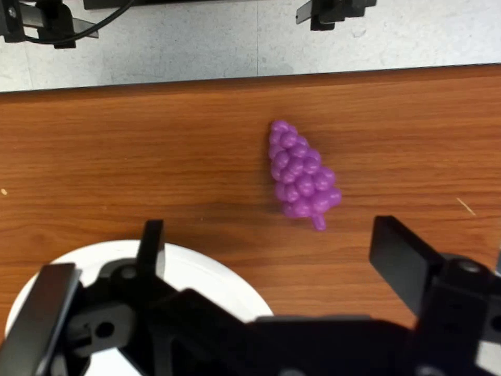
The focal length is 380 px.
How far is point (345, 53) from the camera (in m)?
0.929
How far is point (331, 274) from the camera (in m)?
0.316
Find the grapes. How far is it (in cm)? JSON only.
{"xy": [302, 175], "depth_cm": 25.0}
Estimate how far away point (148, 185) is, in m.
0.302
